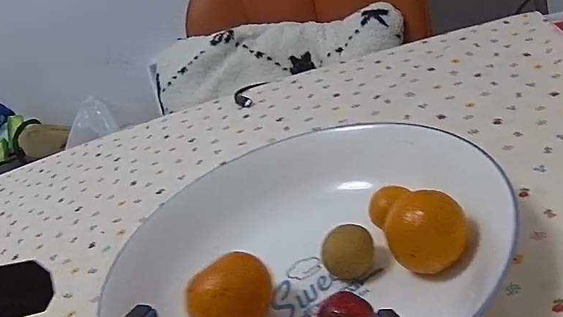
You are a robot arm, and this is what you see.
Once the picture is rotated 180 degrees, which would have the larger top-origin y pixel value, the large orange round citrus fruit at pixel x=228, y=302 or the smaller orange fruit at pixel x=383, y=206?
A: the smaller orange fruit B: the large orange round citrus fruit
A
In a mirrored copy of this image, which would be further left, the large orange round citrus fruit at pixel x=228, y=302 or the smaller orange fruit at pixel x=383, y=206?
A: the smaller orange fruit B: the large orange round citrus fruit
A
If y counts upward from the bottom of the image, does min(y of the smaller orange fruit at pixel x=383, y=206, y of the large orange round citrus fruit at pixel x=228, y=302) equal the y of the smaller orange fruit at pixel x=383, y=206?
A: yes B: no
B
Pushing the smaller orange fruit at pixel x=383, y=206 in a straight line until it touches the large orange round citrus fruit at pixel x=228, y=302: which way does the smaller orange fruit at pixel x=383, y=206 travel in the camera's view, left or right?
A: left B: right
A
